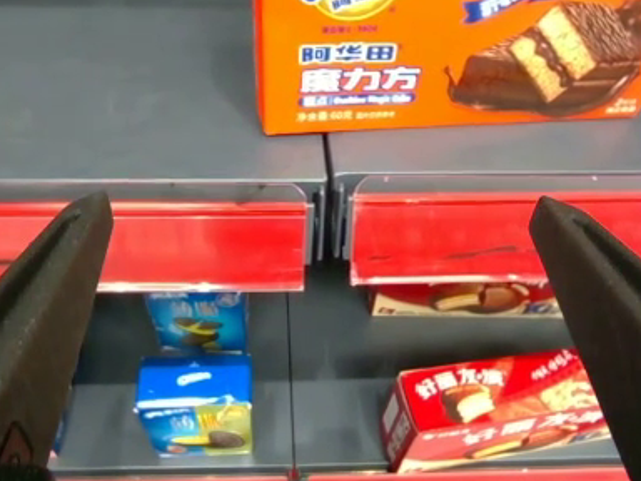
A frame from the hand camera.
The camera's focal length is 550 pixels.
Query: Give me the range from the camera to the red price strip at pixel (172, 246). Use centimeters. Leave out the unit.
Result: 22.4
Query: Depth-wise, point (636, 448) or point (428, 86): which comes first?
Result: point (636, 448)
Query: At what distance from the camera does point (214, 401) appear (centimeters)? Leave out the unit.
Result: 45.0
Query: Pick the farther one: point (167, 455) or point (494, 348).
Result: point (494, 348)
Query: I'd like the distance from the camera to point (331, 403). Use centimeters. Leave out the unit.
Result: 58.0
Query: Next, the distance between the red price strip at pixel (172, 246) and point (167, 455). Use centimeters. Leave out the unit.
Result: 37.5
